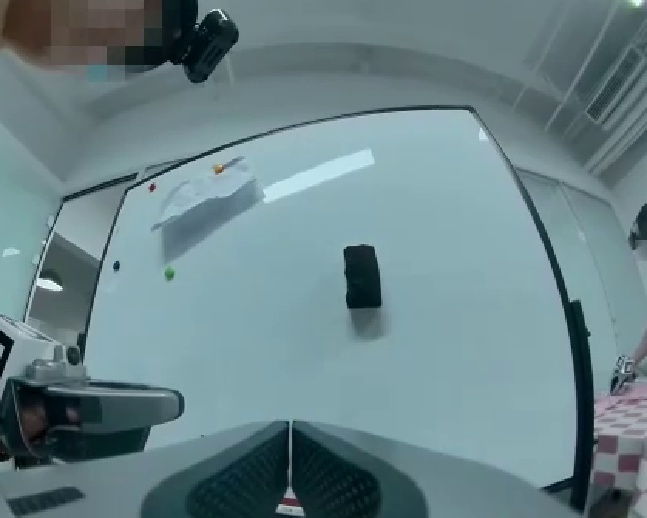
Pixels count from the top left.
Find which of the spot at (128, 373) and the spot at (165, 237) lies farther from the camera.
=> spot at (165, 237)
Is the eraser at pixel (360, 279) at a shallower depth than the spot at (289, 115)? Return a boolean.
=> true
Estimate the camera's range to the spot at (150, 156). In centimetres, please.
=> 155.5
Ranking the spot at (348, 245) and the spot at (426, 439) by distance from the camera, which comes out farther?
=> spot at (348, 245)
please estimate depth for the spot at (459, 381)
In centimetres, please.
=> 31.2
